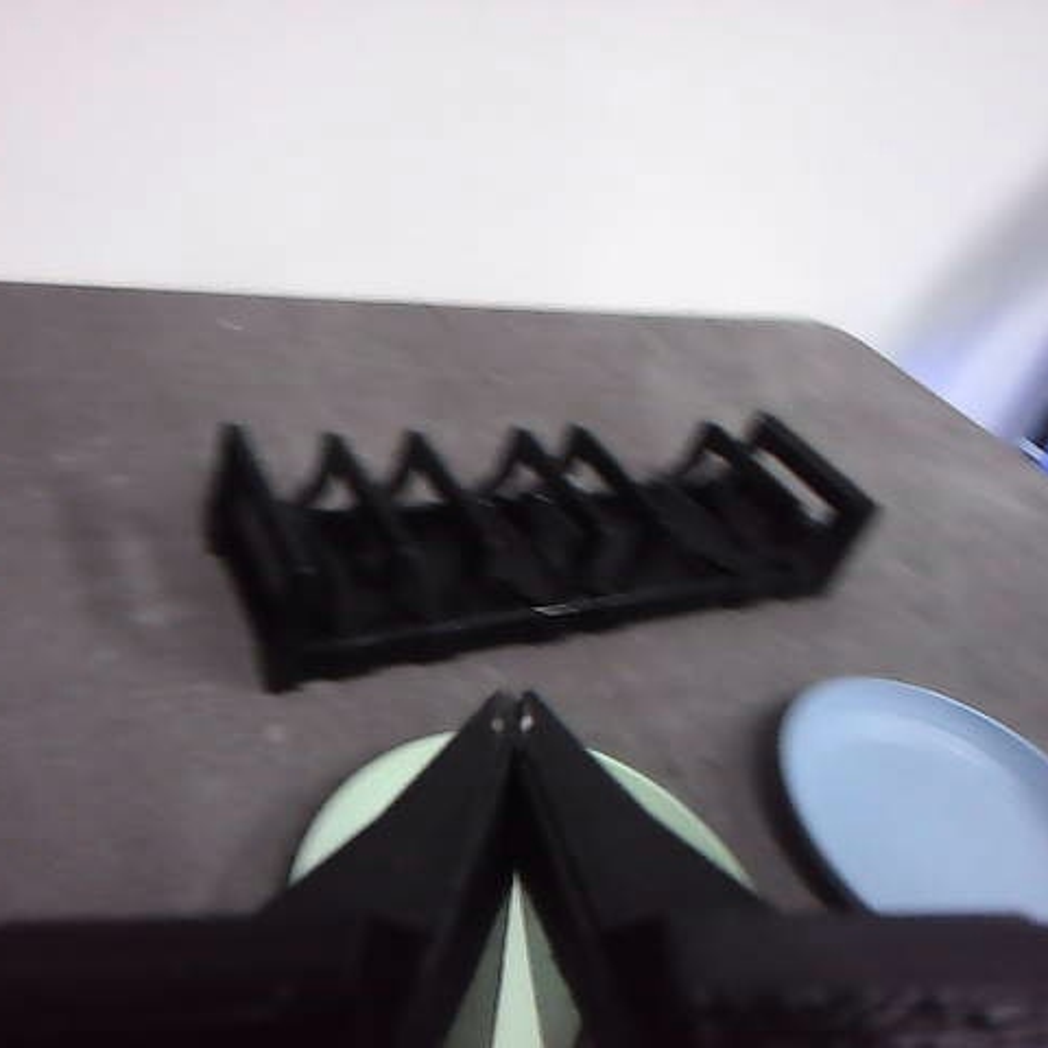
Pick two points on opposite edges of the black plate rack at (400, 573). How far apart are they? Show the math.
Actual span ~ 40.1 cm
Edge pixels: (222, 558), (853, 545)
Span in pixels = sqrt((853 - 222)**2 + (558 - 545)**2) = 631 px
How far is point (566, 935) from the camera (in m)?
0.088
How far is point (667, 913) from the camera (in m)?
0.077
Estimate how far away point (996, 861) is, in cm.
52.6
